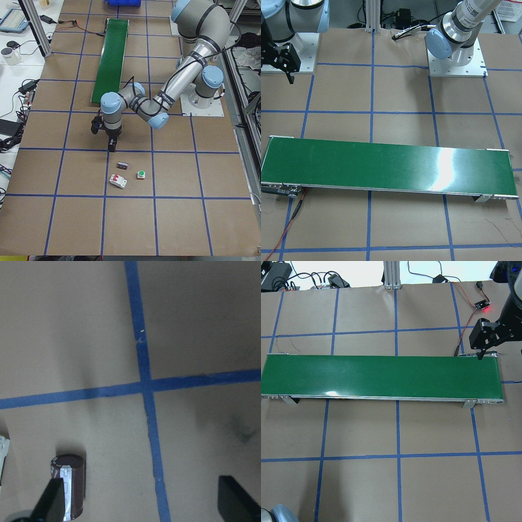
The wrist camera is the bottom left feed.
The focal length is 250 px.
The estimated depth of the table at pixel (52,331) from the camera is 8.7 inches.
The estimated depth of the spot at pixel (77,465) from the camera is 8.8 inches.
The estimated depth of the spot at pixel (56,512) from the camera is 5.1 inches.
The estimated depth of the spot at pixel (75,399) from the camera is 9.1 inches.
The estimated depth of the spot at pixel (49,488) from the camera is 5.1 inches.
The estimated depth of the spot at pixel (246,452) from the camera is 9.0 inches.
